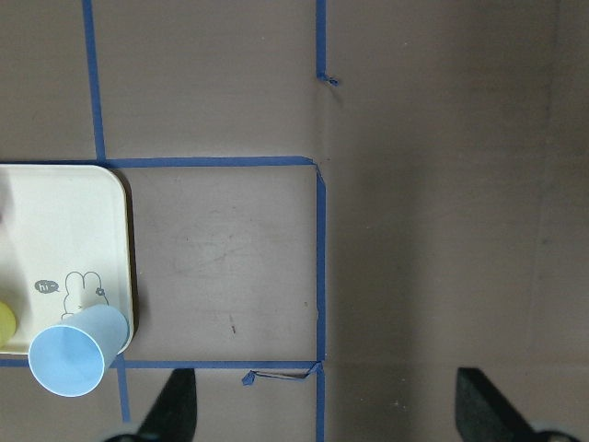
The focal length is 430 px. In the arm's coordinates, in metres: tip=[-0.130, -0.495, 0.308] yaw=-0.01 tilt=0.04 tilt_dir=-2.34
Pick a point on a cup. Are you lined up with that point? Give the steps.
Cup: at (72, 354)
Where the gripper would land: (317, 234)
Offset right in the image ≈ -0.274 m
Offset up in the image ≈ -0.125 m
Image right, in the arm's axes = (cos(yaw), sin(yaw)) = (cos(-0.01), sin(-0.01)) = (1.000, -0.010)
Image up, in the arm's axes = (-sin(yaw), cos(yaw)) = (0.010, 1.000)
Move = offset right × image right + offset up × image up = -0.274 × (1.000, -0.010) + (-0.125) × (0.010, 1.000) = (-0.275, -0.122) m
Goal = tip + move = (-0.130, -0.495) + (-0.275, -0.122) = (-0.405, -0.617) m
Distance to move = √((-0.275)² + (-0.122)²) = 0.301 m
Lined up (within 0.02 m)? 0.301 ≥ 0.02, so no
